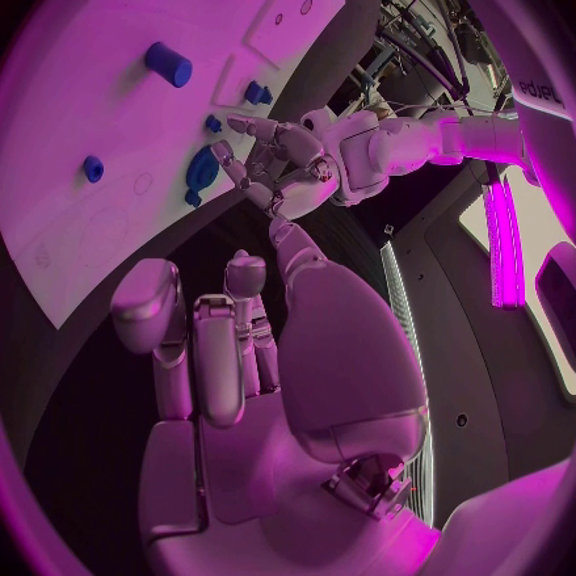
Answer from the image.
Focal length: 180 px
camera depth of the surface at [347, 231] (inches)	85.3
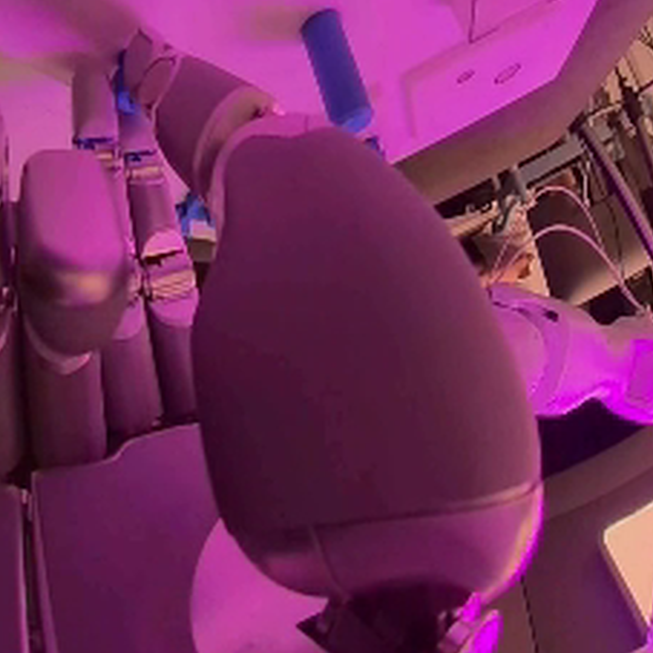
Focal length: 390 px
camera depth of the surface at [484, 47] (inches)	8.1
